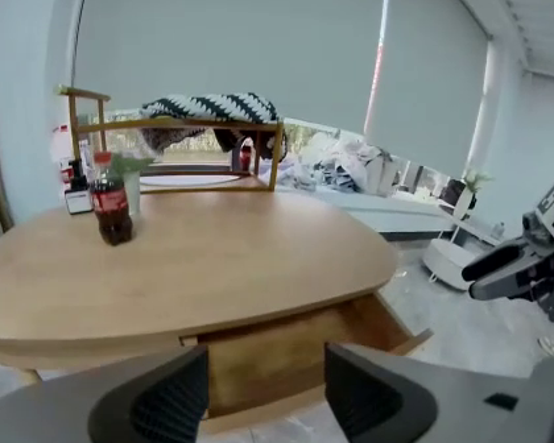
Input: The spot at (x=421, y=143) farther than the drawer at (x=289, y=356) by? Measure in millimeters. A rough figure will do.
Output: about 1186 millimeters
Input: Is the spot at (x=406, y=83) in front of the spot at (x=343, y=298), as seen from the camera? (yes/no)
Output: no
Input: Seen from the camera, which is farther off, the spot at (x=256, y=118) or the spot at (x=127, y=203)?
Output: the spot at (x=256, y=118)
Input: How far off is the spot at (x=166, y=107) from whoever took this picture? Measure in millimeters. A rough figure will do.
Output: about 504 millimeters
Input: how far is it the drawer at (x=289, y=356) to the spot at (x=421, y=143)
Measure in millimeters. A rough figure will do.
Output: about 1911 millimeters
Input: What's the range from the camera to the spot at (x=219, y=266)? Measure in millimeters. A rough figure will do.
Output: about 292 millimeters
